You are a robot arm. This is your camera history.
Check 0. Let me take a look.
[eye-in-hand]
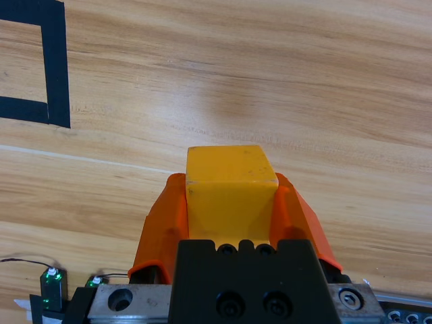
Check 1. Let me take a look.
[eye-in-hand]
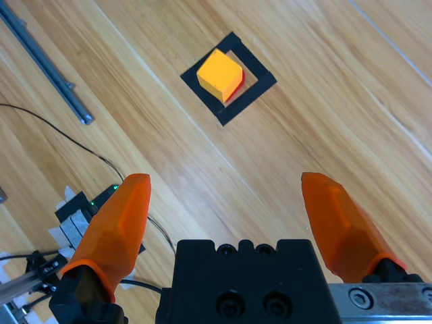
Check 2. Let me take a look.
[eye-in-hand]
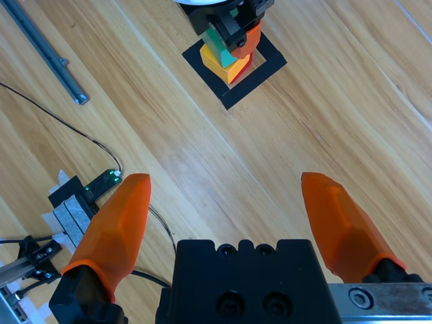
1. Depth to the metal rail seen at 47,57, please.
14.6 inches
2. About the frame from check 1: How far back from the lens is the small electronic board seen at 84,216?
15.0 inches
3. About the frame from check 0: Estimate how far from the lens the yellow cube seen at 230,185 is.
4.8 inches
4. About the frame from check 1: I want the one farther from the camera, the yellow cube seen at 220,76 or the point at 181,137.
The point at 181,137
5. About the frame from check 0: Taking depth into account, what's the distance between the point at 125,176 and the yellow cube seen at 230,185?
6.8 inches
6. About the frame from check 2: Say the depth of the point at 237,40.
7.2 inches
